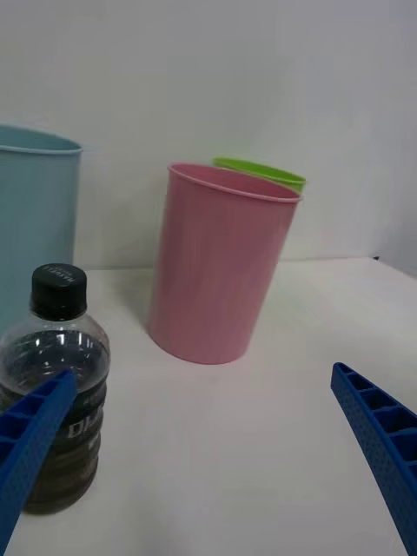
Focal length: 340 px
Let's figure out how wide the pink bin at [216, 266] is.
about 5.7 inches

Please report the distance between the lens and the bottle at [85, 407].
about 8.4 inches

What's the straight distance from the bottle at [85, 407] over to the pink bin at [216, 266]?
about 8.1 inches

